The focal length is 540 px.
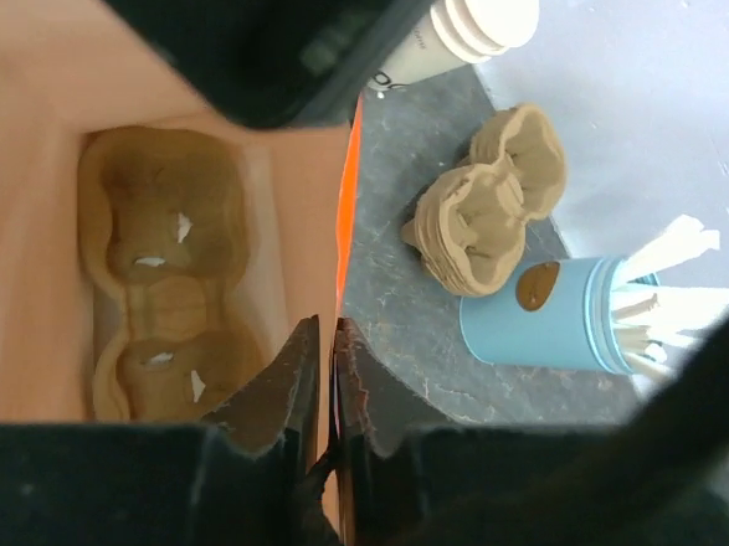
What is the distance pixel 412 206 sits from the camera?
20.79 inches

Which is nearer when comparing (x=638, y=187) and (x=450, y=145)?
(x=450, y=145)

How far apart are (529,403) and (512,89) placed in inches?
14.33

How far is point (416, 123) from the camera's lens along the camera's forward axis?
54.0cm

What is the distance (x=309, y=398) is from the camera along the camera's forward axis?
0.088 metres

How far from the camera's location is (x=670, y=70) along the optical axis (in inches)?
20.92

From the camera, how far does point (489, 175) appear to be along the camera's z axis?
1.650 ft

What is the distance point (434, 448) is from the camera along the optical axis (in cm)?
3.3

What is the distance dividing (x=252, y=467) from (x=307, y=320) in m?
0.096

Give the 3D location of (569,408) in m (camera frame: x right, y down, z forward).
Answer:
(0.254, 0.169, 0.685)

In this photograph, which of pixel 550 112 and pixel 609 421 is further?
pixel 609 421

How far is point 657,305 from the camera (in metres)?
0.403

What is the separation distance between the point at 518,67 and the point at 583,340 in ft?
1.063

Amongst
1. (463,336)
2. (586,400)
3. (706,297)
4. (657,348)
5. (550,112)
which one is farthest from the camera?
(586,400)

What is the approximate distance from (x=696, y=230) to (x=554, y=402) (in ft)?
0.989

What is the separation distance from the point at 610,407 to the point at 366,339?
1.460ft

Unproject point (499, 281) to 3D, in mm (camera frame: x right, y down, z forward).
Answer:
(121, 7, 491)

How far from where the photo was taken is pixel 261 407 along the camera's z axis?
0.084 metres

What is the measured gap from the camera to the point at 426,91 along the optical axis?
55.3 cm

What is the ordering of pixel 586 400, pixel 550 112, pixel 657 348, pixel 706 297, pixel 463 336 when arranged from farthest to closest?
pixel 586 400
pixel 550 112
pixel 463 336
pixel 706 297
pixel 657 348

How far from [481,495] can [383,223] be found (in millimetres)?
473

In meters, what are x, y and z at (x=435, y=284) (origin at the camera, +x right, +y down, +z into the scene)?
(0.069, 0.012, 0.540)

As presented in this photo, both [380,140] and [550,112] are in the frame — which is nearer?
[380,140]
